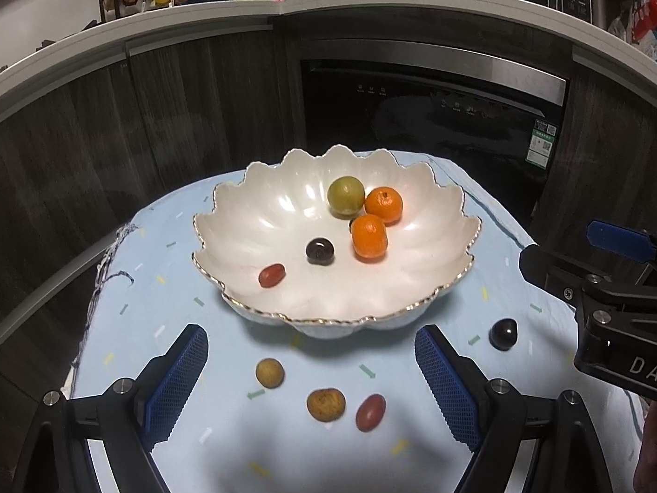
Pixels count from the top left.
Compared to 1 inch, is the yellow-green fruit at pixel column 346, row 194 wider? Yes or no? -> Yes
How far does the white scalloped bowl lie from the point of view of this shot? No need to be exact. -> About 14 inches
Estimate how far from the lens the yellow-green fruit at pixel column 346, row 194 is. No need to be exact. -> About 13 inches
